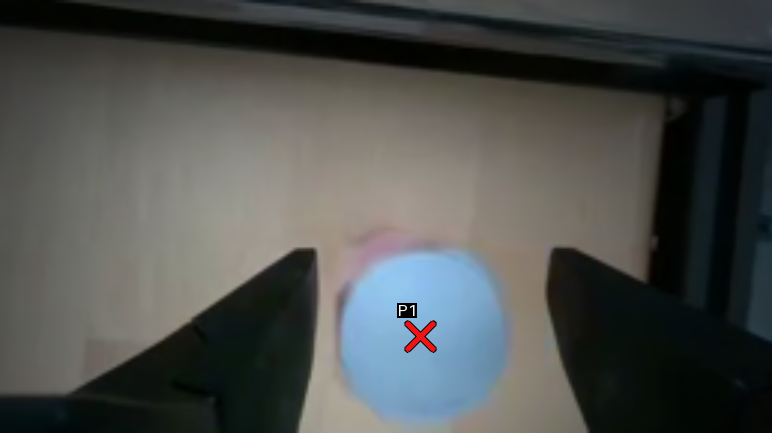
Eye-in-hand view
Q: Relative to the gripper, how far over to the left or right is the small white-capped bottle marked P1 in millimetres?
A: 3 millimetres to the left, approximately.
